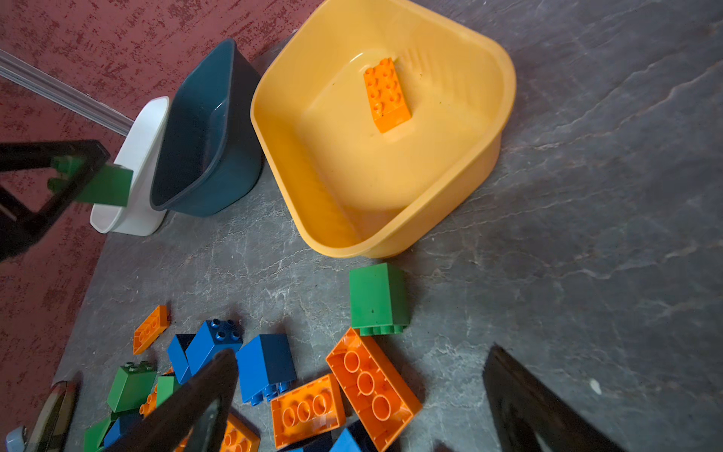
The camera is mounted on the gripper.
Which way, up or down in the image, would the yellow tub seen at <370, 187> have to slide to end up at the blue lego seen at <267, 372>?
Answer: Down.
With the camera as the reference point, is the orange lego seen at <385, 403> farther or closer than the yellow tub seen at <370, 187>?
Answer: Closer.
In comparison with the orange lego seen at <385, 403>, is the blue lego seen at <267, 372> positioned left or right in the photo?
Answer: Left.
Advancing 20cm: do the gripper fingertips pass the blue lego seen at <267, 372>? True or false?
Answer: True.
